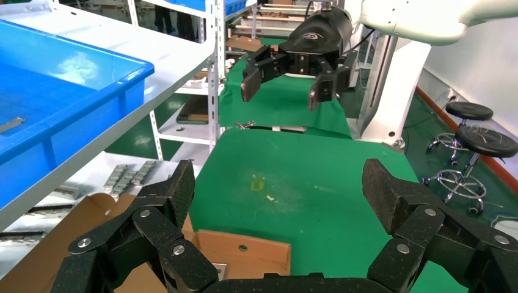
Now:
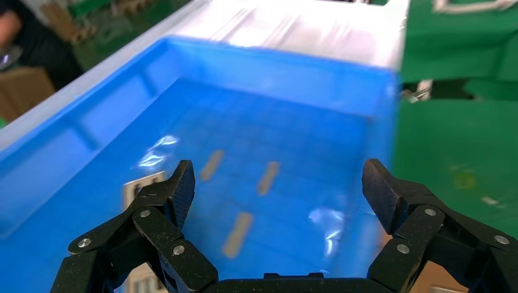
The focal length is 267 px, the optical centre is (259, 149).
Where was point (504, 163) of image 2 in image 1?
[288, 173]
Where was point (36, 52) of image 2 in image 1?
out of view
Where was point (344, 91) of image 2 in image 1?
[112, 76]
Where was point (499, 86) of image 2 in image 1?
[315, 132]
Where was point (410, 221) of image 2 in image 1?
on the gripper
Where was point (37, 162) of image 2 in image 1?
out of view
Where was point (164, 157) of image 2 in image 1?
out of view
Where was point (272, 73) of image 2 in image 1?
[56, 57]
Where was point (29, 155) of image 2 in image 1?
out of view
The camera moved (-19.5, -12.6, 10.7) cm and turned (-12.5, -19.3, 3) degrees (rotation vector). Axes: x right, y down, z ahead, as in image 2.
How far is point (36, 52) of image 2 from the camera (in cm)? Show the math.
Same point in image 1: out of view, so can't triangulate
Estimated depth: about 124.1 cm
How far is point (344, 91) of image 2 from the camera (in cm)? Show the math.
Same point in image 1: (112, 76)
Lens distortion: small
With the camera's turn undone = (112, 76) rotated by (12.5, 19.3, -3) degrees = (203, 27)
Shift in x = 203 - 344 = -141 px
Pixels from centre = 203 - 259 = -56 px
Depth = (focal length * move right - pixels from centre * move ahead) / shift = (267 * (-19.5) - (-56) * 10.7) / (-141) = (-5206.5 - (-599.2)) / (-141) = -4607.3 / (-141) = 32.7 cm
